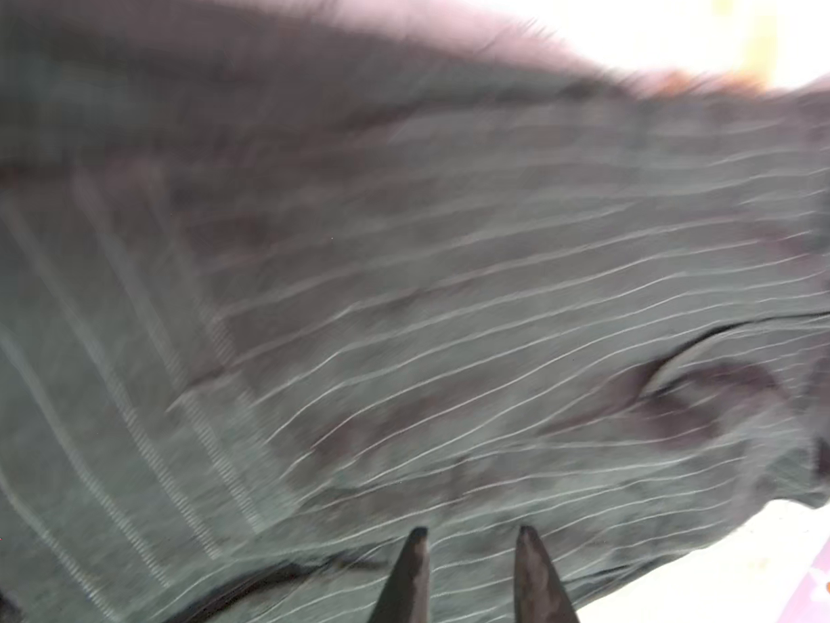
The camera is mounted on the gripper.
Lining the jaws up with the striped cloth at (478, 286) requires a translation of 0.2 centimeters to the right and 1.7 centimeters up.
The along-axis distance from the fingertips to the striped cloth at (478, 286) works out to 8.0 centimeters.
